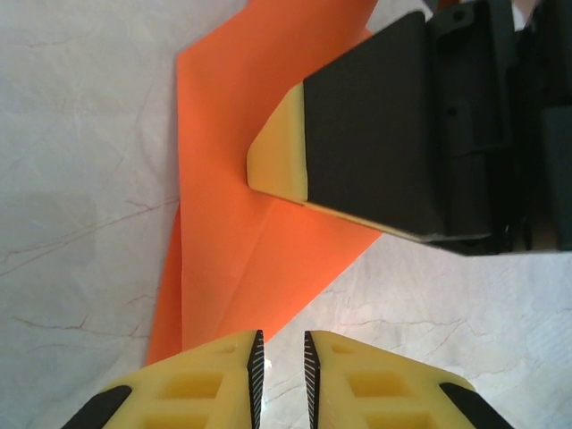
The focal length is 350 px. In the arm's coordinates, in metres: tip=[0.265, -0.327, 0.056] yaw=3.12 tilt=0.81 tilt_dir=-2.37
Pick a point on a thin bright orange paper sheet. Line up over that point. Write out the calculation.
Thin bright orange paper sheet: pixel (253, 255)
Spot straight below the gripper: (219, 323)
Error right in the image ≈ 0.014 m
Error up in the image ≈ 0.023 m
Image right, in the arm's axes = (cos(yaw), sin(yaw)) = (cos(3.12), sin(3.12)) = (-1.000, 0.022)
Image up, in the arm's axes = (-sin(yaw), cos(yaw)) = (-0.022, -1.000)
Move = error right × image right + error up × image up = 0.014 × (-1.000, 0.022) + 0.023 × (-0.022, -1.000) = (-0.015, -0.023) m
Target = tip + move = (0.265, -0.327) + (-0.015, -0.023) = (0.250, -0.350) m
Length of the move = √((-0.015)² + (-0.023)²) = 0.027 m
Lined up to begin with (within 0.02 m)? 0.027 ≥ 0.02, so no
